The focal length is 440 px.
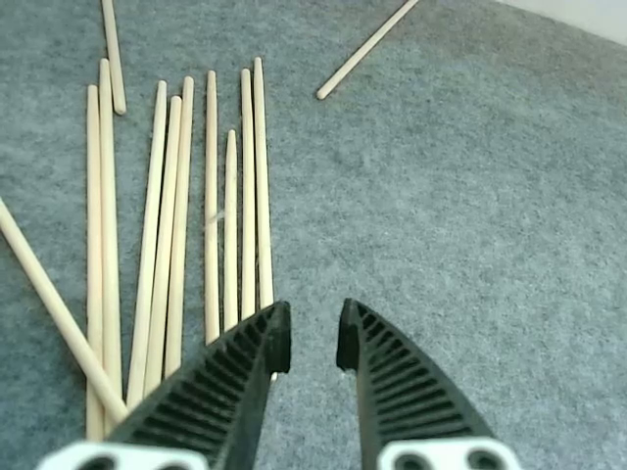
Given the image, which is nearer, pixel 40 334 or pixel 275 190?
pixel 40 334

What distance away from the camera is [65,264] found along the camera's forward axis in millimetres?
176

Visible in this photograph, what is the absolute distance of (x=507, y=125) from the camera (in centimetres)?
31.8

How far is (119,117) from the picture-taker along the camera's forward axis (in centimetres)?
22.6

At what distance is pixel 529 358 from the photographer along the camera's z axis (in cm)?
21.6

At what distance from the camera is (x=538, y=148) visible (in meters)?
0.314

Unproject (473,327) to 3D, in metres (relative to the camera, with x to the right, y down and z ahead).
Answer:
(0.073, 0.045, 0.216)

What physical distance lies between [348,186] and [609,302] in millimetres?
164

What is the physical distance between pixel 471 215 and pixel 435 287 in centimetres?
6.0

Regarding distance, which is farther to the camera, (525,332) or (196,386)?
(525,332)

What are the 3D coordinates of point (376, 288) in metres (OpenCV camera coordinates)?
(0.025, 0.025, 0.212)

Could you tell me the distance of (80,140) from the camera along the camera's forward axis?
0.212m

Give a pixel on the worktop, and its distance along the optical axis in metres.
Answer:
(470, 196), 0.266 metres

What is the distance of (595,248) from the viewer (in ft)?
0.901

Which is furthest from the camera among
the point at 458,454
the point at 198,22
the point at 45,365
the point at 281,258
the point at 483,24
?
the point at 483,24

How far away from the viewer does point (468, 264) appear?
0.776 ft

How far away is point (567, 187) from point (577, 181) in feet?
0.043

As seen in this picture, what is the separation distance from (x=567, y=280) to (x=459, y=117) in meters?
0.129
